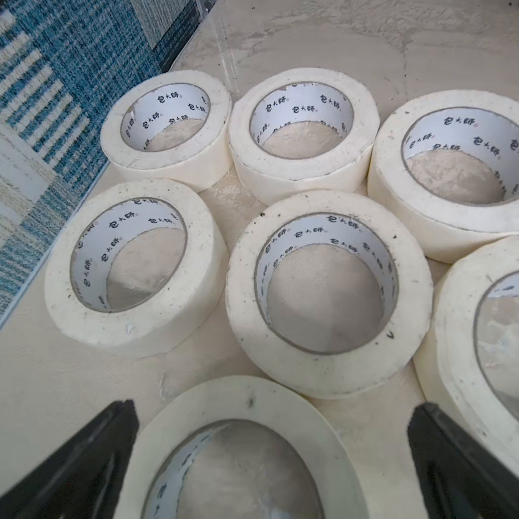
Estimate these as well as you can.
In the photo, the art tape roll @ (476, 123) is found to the right of the gripper.
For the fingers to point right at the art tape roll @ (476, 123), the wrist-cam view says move up.
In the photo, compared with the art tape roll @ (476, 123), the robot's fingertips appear lower.
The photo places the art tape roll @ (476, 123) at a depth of 21.0 cm.
